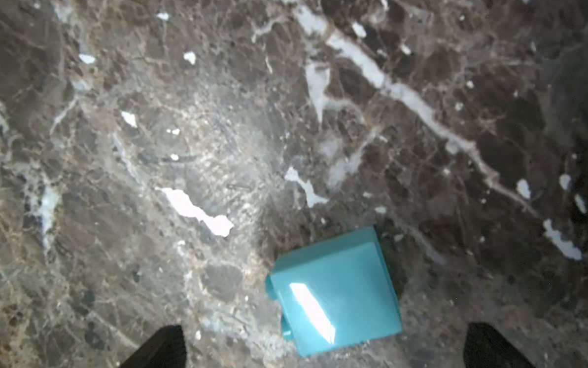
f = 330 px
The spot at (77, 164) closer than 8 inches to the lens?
Yes
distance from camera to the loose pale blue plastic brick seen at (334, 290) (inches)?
That's 4.5 inches.
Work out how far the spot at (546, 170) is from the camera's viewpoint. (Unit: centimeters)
10.8 centimeters from the camera.
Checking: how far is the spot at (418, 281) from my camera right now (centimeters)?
The camera is 12.7 centimeters from the spot at (418, 281).
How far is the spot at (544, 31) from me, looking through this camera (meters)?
Estimated at 0.097 meters.
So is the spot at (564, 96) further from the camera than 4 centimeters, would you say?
Yes
